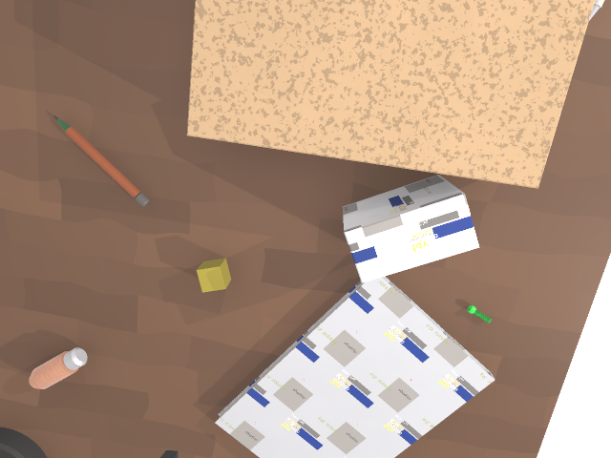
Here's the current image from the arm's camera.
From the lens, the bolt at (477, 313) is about 0.352 metres away.
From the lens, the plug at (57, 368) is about 0.376 metres away.
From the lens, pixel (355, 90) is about 0.252 metres away.
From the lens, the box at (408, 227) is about 0.268 metres away.
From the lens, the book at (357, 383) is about 0.370 metres away.
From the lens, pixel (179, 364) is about 0.390 metres away.
